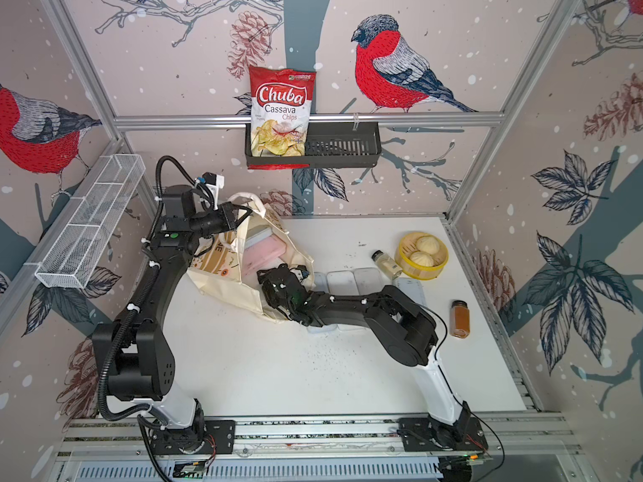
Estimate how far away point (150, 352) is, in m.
0.44
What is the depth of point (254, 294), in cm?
81.8
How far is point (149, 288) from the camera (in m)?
0.51
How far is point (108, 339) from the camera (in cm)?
43.8
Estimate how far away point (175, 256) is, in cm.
57.5
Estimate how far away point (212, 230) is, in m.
0.72
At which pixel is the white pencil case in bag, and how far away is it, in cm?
(270, 379), 81.2 cm
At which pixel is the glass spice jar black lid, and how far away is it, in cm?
(385, 264), 104.1 cm
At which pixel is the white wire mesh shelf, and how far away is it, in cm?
(111, 193), 87.4 cm
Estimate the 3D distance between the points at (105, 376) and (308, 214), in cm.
97.6
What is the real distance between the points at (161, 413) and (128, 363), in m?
0.14
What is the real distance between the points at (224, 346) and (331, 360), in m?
0.31
